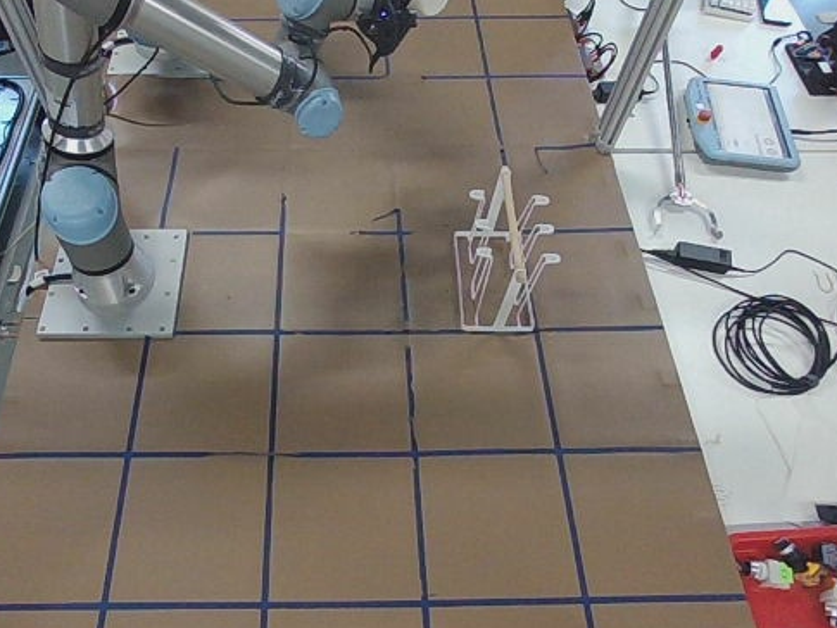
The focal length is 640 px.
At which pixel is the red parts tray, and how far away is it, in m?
(818, 596), 1.000 m
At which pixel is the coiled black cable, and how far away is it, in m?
(772, 344), 1.236 m
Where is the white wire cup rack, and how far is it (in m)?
(497, 275), 1.232 m
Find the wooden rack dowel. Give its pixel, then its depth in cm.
(516, 259), 103.1 cm
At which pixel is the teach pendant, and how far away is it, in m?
(734, 123), 1.520 m
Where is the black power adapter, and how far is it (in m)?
(711, 257), 1.331 m
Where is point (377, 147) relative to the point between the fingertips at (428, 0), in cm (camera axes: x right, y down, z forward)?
-7.7, 17.4, 26.8
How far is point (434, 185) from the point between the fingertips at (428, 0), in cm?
34.8
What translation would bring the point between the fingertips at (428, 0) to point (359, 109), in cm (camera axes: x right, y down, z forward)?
-11.3, 6.3, 33.5
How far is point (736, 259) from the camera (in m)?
1.34
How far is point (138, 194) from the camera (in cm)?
135.4
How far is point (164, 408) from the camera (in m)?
1.11
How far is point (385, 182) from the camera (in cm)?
137.0
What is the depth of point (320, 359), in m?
1.15
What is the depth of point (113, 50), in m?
1.57
